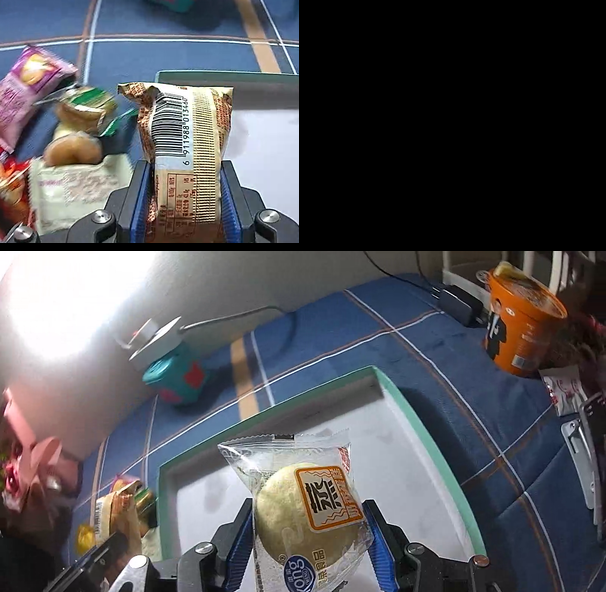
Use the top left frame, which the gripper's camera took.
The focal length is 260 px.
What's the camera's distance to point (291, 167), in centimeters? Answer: 22cm
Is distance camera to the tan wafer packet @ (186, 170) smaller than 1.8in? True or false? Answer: false
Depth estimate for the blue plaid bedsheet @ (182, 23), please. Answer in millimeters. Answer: 301mm
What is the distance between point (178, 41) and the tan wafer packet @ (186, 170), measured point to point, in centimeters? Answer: 21cm
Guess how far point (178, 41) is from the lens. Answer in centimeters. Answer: 29cm
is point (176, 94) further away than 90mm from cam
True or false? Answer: true
